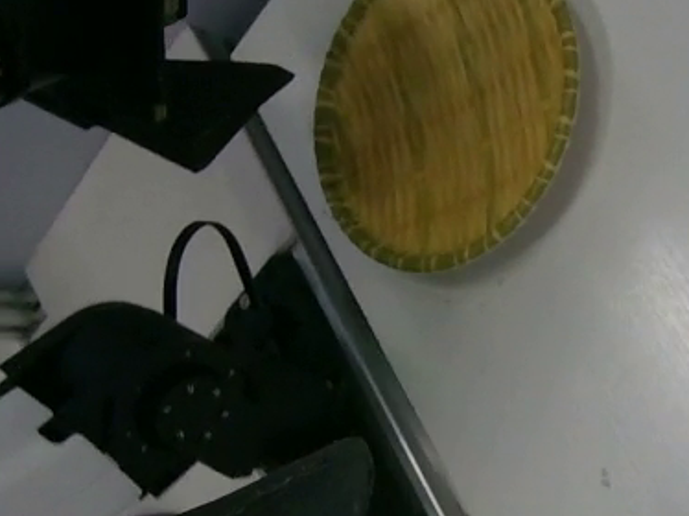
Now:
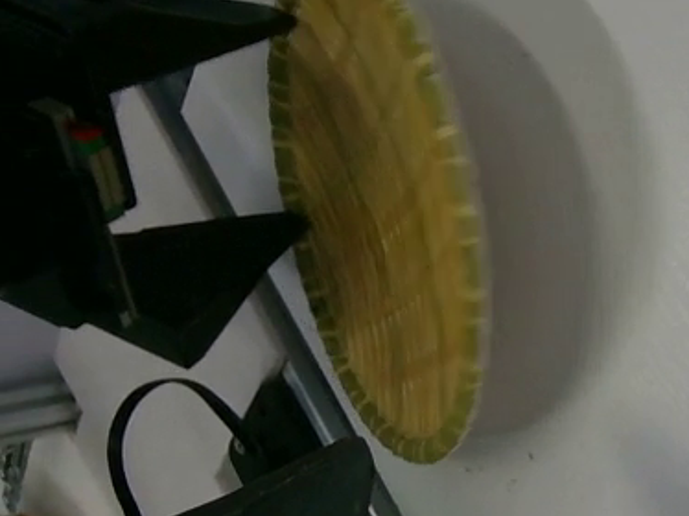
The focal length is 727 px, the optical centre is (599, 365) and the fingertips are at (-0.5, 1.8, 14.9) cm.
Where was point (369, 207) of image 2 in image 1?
[416, 109]
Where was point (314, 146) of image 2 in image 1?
[366, 69]
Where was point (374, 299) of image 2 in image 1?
[402, 175]
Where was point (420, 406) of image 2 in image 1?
[455, 227]
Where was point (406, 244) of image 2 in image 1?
[457, 128]
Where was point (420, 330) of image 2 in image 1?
[460, 181]
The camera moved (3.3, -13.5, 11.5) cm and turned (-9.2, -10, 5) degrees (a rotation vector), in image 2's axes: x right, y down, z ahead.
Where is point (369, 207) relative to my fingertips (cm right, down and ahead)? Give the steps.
Match in image 1: (416, 109)
Lens distortion: small
Corrected for the turn = (416, 109) rotated by (9.2, 10, -5) degrees = (511, -8)
Shift in y = -8 - 207 = -215 px
Pixels from centre = -8 - 365 = -373 px
Depth = (focal length × move down - pixels from centre × move ahead) / shift = (727 × (-13.5) - (-373) × 11.5) / (-215) = (-9814.5 - (-4289.5)) / (-215) = -5525 / (-215) = 25.7 cm
Right of the camera = (x - centre x) × depth / focal length = (369 - 599) × 25.7 / 727 = -8.1 cm
Down from the camera = (y - centre y) × depth / focal length = (207 - 365) × 25.7 / 727 = -5.6 cm
From the fingertips = (right, down, depth) - fingertips = (-8.1, -5.6, 25.7) - (-0.5, 1.8, 14.9) = (-7.6, -7.4, 10.8) cm
Is that point where the fingertips would close? no
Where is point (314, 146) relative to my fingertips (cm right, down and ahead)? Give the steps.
Match in image 1: (366, 69)
Lens distortion: small
Corrected for the turn = (366, 69) rotated by (9.2, 10, -5) degrees = (457, -43)
Shift in y = -43 - 146 = -189 px
Pixels from centre = -43 - 365 = -408 px
Depth = (focal length × move down - pixels from centre × move ahead) / shift = (727 × (-13.5) - (-408) × 11.5) / (-189) = (-9814.5 - (-4692)) / (-189) = -5122.5 / (-189) = 27.1 cm
Right of the camera = (x - centre x) × depth / focal length = (314 - 599) × 27.1 / 727 = -10.6 cm
Down from the camera = (y - centre y) × depth / focal length = (146 - 365) × 27.1 / 727 = -8.2 cm
From the fingertips = (right, down, depth) - fingertips = (-10.6, -8.2, 27.1) - (-0.5, 1.8, 14.9) = (-10.1, -10.0, 12.2) cm
Is that point where the fingertips would close? no
